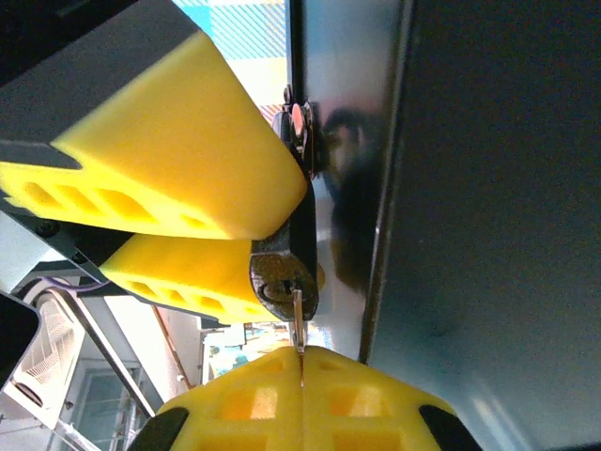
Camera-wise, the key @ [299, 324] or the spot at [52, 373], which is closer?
The key @ [299, 324].
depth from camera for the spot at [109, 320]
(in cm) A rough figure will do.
391 centimetres.
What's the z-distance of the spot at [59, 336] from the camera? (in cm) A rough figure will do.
314 centimetres.
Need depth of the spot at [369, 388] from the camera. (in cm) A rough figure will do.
7 centimetres.
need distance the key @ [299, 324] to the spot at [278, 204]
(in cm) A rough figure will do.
3 centimetres.
